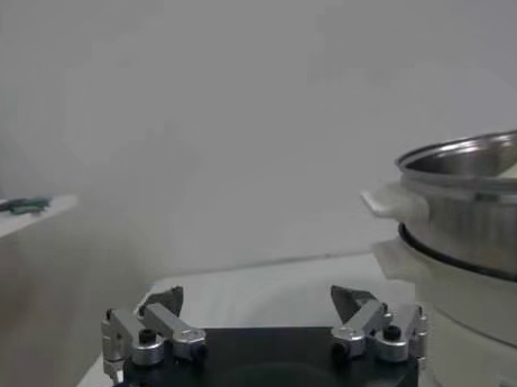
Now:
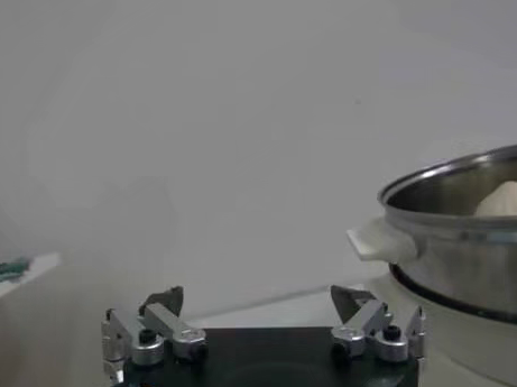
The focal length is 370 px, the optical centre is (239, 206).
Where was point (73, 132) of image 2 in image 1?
[97, 79]
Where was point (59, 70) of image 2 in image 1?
[88, 13]
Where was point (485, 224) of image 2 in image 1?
[499, 186]
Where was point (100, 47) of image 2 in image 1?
out of view
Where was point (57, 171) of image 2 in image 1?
[79, 116]
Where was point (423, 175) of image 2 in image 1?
[442, 148]
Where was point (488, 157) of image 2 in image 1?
[509, 137]
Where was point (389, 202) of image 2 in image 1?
[407, 166]
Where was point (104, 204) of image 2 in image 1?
[123, 153]
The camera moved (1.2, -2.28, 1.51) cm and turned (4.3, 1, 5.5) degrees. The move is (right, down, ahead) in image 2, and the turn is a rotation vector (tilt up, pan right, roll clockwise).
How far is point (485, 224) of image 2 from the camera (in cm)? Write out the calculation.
Same point in image 1: (499, 186)
Lens distortion: small
Corrected for the turn = (499, 186) rotated by (-4.3, -1, -5.5) degrees = (487, 190)
Disparity in y = 190 − 224 = -34 px
Pixels from centre = 190 − 206 = -16 px
Depth = (focal length × move down − pixels from centre × move ahead) / disparity = (370 × (-2.28) − (-16) × 1.51) / (-34) = (-843.6 − (-24.16)) / (-34) = -819.44 / (-34) = 24.1 cm
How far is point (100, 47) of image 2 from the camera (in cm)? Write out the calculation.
Same point in image 1: out of view, so can't triangulate
Depth by eye ≈ 66.5 cm
